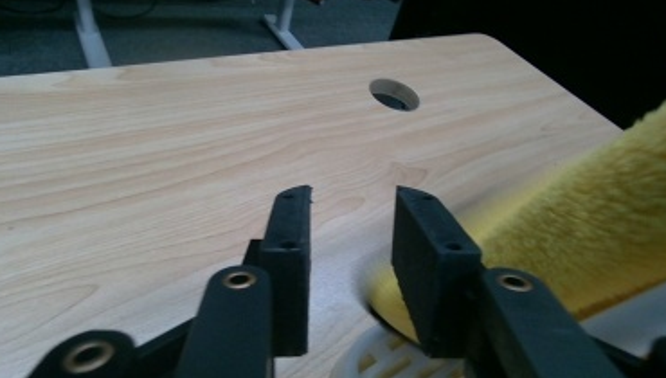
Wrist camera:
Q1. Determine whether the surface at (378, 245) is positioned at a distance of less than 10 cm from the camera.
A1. no

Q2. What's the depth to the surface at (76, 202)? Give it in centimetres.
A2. 20.4 cm

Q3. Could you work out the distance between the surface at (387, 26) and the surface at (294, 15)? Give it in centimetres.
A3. 52.3 cm

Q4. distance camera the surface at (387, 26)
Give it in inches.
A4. 82.6 in

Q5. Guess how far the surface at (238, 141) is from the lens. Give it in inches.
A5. 10.6 in

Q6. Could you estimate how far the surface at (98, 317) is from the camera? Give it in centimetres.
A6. 16.9 cm

